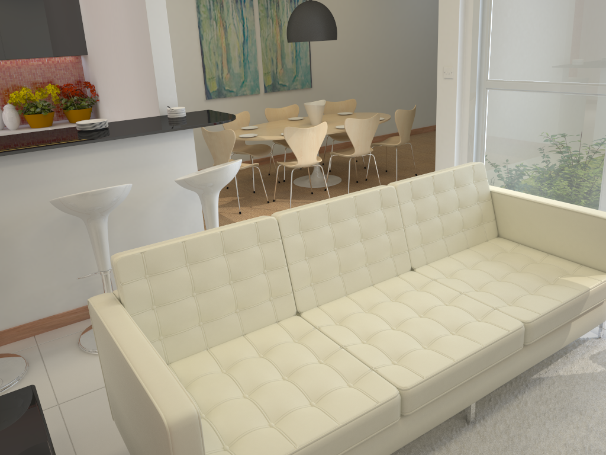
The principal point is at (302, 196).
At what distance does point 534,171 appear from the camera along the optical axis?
15.7ft

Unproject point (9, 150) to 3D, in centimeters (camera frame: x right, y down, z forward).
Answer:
(-170, -26, 303)

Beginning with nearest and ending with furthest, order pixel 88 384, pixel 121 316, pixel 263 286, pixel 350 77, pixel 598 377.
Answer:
pixel 121 316 < pixel 263 286 < pixel 598 377 < pixel 88 384 < pixel 350 77

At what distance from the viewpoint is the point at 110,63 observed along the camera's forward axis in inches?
200

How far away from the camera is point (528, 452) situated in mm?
2234

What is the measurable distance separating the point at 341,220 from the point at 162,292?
100cm

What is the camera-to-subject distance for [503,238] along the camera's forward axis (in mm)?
3368

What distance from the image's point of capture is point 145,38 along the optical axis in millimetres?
4100

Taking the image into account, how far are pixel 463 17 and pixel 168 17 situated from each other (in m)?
3.57

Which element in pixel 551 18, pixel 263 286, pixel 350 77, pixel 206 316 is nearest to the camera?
pixel 206 316

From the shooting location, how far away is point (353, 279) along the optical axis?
276 centimetres

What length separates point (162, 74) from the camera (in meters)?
4.13

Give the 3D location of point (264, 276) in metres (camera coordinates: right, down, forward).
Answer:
(-0.18, 0.38, 2.50)

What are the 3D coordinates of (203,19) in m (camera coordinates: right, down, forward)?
(-1.27, -2.27, 6.74)

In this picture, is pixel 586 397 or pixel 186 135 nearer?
pixel 586 397

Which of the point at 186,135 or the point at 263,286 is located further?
the point at 186,135

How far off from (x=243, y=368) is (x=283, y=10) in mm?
6145

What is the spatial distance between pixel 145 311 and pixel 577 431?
1.97m

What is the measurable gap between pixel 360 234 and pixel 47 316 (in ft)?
7.03

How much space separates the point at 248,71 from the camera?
7.25 m

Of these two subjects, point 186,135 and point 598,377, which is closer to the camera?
point 598,377

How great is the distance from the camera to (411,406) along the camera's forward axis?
2.04m

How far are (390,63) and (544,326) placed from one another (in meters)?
6.81
